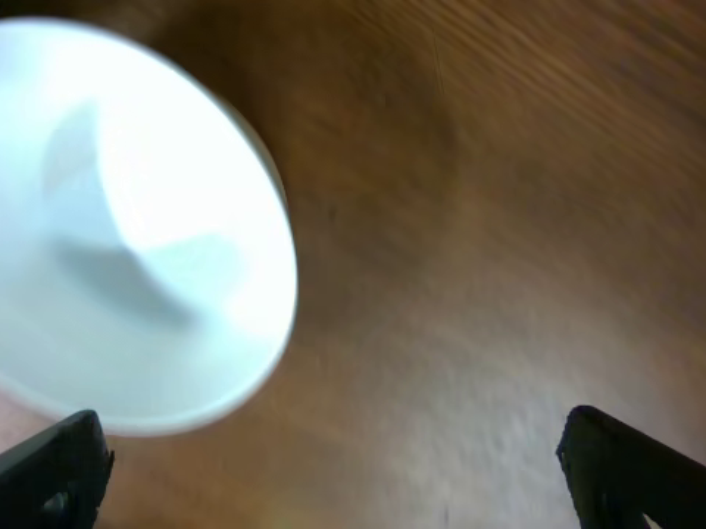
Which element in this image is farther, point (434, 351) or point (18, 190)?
point (434, 351)

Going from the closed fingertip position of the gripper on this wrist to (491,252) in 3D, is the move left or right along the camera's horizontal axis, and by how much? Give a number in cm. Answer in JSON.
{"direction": "right", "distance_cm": 5.2}

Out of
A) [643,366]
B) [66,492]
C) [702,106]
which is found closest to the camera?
[66,492]

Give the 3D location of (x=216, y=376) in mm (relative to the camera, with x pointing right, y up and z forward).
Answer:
(-46, -38, 159)

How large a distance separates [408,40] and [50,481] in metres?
0.142

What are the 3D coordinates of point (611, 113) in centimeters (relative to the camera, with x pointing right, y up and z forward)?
(8.0, 4.7, 14.9)

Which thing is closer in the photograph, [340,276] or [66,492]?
[66,492]

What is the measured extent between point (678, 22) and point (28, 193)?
208 mm

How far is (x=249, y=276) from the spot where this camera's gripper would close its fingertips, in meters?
0.092

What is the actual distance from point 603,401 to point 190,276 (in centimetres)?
16.8

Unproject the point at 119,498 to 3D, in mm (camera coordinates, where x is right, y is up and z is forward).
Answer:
(-119, -120, 238)

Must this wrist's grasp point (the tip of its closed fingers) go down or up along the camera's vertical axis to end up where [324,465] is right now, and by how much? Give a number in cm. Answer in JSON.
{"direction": "down", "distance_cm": 5.7}

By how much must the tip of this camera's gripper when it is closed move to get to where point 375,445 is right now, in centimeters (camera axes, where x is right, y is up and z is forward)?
(1.4, -4.5, 11.3)

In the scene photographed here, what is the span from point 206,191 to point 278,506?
0.156 meters

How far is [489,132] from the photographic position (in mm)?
154

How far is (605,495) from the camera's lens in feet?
0.274

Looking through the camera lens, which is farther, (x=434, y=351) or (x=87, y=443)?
(x=434, y=351)

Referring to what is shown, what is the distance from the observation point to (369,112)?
0.155 meters

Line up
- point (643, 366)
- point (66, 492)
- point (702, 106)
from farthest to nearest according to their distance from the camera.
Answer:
point (643, 366)
point (702, 106)
point (66, 492)

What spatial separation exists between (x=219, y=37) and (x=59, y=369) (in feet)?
0.404

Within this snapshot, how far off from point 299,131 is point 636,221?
116 millimetres

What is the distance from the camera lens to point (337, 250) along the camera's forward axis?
17.5 cm

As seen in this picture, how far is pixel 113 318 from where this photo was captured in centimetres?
18.3

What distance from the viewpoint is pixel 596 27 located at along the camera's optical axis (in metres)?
0.140

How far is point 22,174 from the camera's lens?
151 mm

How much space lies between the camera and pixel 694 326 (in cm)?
17.3

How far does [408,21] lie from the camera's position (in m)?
0.144
